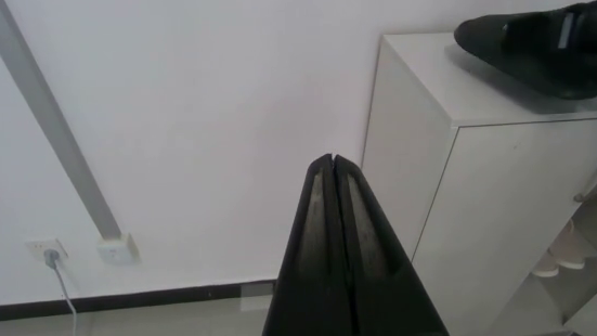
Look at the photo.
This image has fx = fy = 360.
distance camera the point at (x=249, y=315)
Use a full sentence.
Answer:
The point at (x=249, y=315) appears at a camera distance of 1.009 m.
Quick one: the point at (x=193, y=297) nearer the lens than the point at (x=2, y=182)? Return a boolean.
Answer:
False
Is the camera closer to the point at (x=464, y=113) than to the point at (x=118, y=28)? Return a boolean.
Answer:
True
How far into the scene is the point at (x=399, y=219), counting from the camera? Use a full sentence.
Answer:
From the viewpoint of this photo, the point at (x=399, y=219) is 0.579 m away.
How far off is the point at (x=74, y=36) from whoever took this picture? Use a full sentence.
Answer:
The range from the camera to the point at (x=74, y=36) is 0.560 m.
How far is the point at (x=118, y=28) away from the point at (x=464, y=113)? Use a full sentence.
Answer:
The vector from the point at (x=118, y=28) to the point at (x=464, y=113) has a length of 0.518 m.
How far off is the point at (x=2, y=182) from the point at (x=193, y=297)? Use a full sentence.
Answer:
Between the point at (x=193, y=297) and the point at (x=2, y=182), the distance is 0.547 m.
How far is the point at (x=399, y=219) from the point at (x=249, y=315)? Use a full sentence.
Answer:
The vector from the point at (x=399, y=219) to the point at (x=249, y=315) has a length of 0.631 m.
